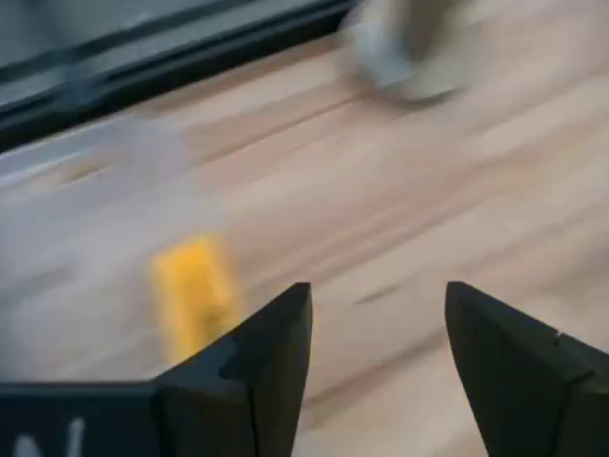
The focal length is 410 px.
> Point column 457, row 210 closer than point column 175, row 372?
A) Yes B) No
B
> Tell me the distance between the camera and point column 407, row 103.
A) 308 millimetres B) 88 millimetres C) 165 millimetres D) 576 millimetres
A
> depth from camera for point column 367, row 238
A) 267 millimetres B) 118 millimetres C) 177 millimetres
A
> What's the camera's distance to point column 20, row 160?
A) 290 millimetres B) 157 millimetres C) 85 millimetres D) 46 millimetres
A
> Looking at this photo, what's the depth of point column 187, row 188?
A) 399 millimetres B) 282 millimetres C) 199 millimetres
B
